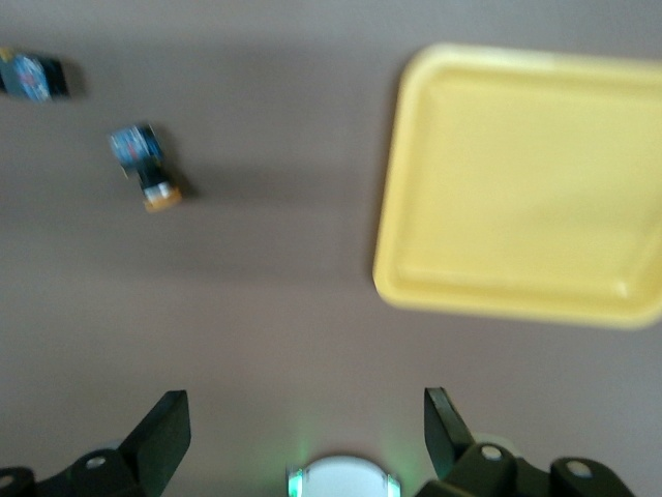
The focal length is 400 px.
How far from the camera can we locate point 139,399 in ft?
1.958

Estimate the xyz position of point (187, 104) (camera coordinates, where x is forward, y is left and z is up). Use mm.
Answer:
(387, 142, 142)

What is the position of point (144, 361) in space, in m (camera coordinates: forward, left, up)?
(0.559, 0.266, -0.157)

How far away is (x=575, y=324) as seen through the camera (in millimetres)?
493

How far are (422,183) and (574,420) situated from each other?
1.444 feet

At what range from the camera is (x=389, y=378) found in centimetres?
55.1

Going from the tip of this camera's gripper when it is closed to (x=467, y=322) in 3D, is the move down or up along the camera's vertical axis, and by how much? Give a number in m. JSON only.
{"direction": "down", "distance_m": 0.031}

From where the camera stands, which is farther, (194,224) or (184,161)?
(194,224)

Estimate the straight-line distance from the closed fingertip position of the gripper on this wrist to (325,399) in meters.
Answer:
0.443

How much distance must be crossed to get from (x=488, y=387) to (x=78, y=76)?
0.607 metres

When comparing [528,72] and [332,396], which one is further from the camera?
[332,396]

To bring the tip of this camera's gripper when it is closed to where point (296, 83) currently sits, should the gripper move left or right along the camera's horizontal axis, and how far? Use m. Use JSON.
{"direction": "left", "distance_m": 0.024}

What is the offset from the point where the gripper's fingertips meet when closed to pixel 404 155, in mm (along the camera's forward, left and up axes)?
(214, -78, 149)

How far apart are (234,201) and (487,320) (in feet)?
1.102

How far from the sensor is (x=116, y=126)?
0.401 metres

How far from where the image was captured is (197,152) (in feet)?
1.346

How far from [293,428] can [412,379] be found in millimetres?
205

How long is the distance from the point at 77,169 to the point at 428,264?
0.400 metres

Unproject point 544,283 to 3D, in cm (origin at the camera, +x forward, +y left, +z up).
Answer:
(46.6, -24.7, -3.9)

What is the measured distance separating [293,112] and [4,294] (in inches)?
17.67

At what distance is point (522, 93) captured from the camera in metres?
0.367

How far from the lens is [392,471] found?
2.151 feet

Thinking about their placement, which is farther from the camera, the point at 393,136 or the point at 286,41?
the point at 393,136

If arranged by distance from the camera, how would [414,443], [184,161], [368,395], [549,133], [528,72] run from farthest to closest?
[414,443] → [368,395] → [184,161] → [549,133] → [528,72]

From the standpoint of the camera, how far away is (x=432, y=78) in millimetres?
358

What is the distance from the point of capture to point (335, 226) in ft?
1.453

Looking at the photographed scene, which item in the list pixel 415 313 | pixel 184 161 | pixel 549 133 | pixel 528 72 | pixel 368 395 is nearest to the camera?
pixel 528 72
